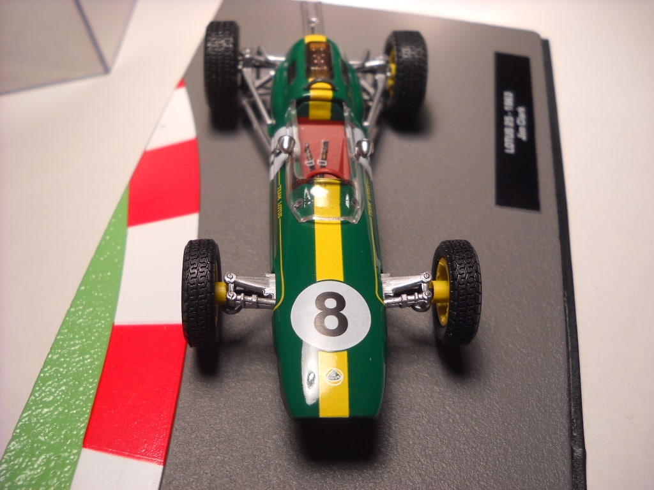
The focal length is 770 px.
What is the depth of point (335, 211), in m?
0.105
